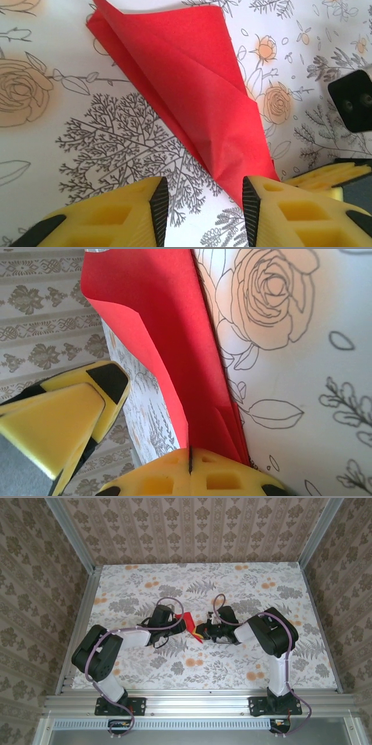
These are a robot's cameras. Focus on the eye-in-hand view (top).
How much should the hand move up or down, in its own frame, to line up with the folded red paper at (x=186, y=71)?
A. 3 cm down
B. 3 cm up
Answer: B
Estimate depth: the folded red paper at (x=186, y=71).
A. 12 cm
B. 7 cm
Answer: A
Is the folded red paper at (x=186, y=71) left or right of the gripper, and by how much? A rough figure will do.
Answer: 1 cm to the left
